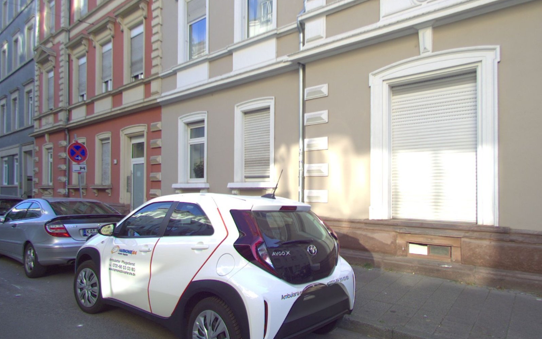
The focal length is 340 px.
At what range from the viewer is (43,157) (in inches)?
664

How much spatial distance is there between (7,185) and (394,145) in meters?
24.8

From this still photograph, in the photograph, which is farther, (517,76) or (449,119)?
(449,119)

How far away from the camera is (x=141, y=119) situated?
38.2ft

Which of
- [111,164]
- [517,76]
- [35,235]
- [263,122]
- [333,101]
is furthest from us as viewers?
[111,164]

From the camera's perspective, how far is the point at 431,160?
5.94 meters

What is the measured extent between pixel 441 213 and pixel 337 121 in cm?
250

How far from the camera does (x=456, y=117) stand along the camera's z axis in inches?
226

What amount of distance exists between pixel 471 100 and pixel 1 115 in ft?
89.4

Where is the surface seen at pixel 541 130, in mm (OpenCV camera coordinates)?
(3792, -523, 4793)

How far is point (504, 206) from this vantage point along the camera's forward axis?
501cm

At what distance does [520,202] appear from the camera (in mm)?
4901

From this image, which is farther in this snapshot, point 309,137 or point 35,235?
point 309,137

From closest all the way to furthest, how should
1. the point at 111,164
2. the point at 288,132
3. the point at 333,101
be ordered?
the point at 333,101
the point at 288,132
the point at 111,164

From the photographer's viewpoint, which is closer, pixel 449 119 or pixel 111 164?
pixel 449 119

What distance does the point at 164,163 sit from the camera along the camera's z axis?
1075 centimetres

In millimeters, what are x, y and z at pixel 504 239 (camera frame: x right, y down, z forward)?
(3384, 989, 4910)

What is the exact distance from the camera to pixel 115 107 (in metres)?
12.8

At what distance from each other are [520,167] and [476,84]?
1.51 meters

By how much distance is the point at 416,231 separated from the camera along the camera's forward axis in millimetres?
5685

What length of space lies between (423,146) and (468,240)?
66.7 inches

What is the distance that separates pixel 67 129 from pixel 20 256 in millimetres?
10925

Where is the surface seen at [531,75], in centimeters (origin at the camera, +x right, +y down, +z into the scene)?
(372, -130, 492)
